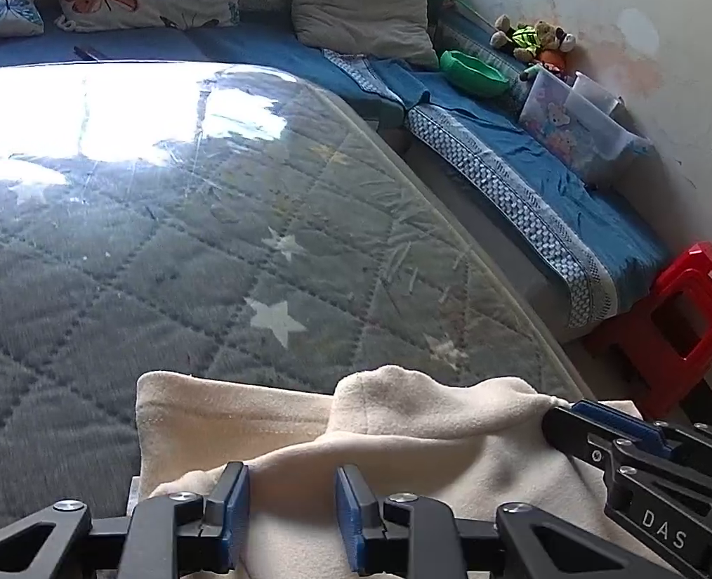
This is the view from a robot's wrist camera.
How far into the scene is the surface at (10, 306), counting from the camera?
Answer:
around 177 millimeters
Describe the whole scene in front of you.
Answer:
A cream cloth lies at the near edge of a table whose grey quilted-look cover has pale stars and a glossy clear layer reflecting bright light. Black gripper jaws with blue pads are at the bottom of the view. Beyond the table are blue-covered seats with cushions, a green basin, a clear plastic box, soft toys and a red plastic stool.
What depth would a depth sensor at the camera report for the cream garment at pixel (431, 446)?
Answer:
around 177 millimeters
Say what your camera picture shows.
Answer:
Black and blue grippers are at a piece of cream fabric on a table with a star-patterned cover, with blue-covered seating behind it.
I need to know: is the surface at (154, 19) nearer the camera than the surface at (271, 416) is? Yes or no?
Answer:
no
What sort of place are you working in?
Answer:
A room in a home
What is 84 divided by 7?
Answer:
12
Along the viewing direction, how far away is the point at pixel (8, 249)?
Answer:
around 195 millimeters
